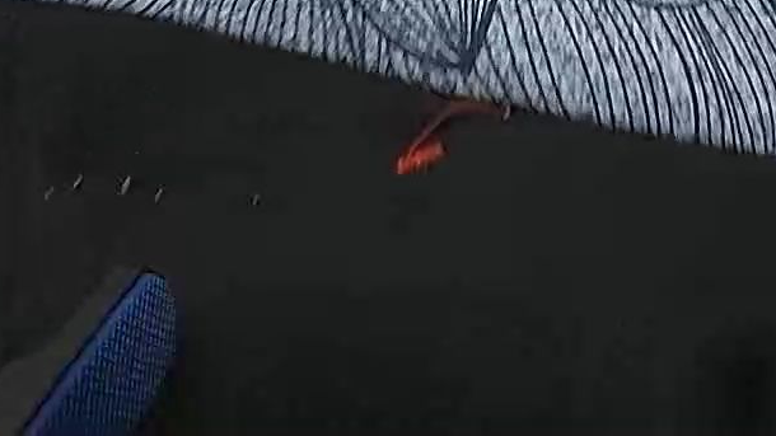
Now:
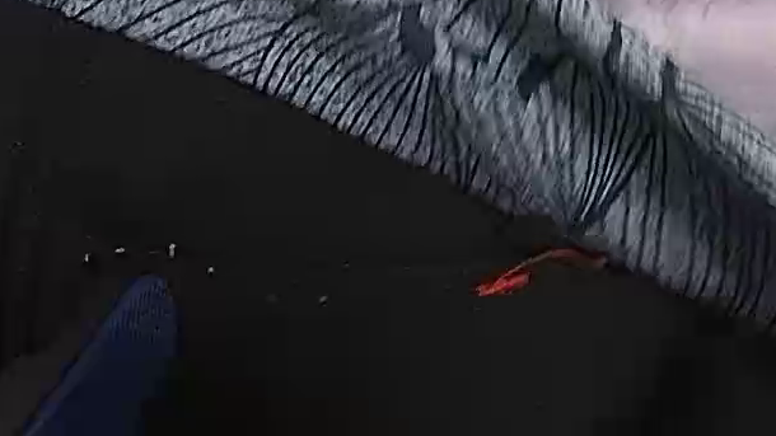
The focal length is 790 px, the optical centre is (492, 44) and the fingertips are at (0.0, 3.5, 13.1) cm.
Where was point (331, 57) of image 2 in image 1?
out of view
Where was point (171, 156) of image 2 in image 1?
[101, 91]
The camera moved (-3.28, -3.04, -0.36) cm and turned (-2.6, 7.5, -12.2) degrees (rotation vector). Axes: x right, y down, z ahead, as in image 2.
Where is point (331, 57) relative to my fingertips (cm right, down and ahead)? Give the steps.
Same point in image 1: out of view, so can't triangulate
Estimated depth ≈ 14.5 cm
Right of the camera = (x − centre x) × depth ÷ focal length = (331 − 492) × 14.5 ÷ 790 = -3.0 cm
Down from the camera = (y − centre y) × depth ÷ focal length = (57 − 44) × 14.5 ÷ 790 = 0.2 cm
Offset = (right, down, depth) − fingertips = (-3.0, 0.2, 14.5) − (0.0, 3.5, 13.1) = (-3.0, -3.3, 1.4) cm
Between the fingers? no
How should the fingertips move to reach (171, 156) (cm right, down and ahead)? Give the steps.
Same point in image 1: (101, 91)
Lens distortion: significant, but it mostly cancels in the depth
Without the rotation = (101, 91) rotated by (2.6, -7.5, 12.2) degrees = (-34, -44)
Parallax in x = -34 − 171 = -205 px
Pixels from centre = -34 − 492 = -526 px
Depth = (focal length × move right − pixels from centre × move ahead) ÷ parallax = (790 × (-3.28) − (-526) × (-0.36)) ÷ (-205) = (-2591.2 − 189.36) ÷ (-205) = -2780.56 ÷ (-205) = 13.6 cm
Right of the camera ≈ -5.9 cm
Down from the camera ≈ 2.1 cm
Offset = (right, down, depth) − fingertips = (-5.9, 2.1, 13.6) − (0.0, 3.5, 13.1) = (-5.9, -1.4, 0.5) cm
Between the fingers? no
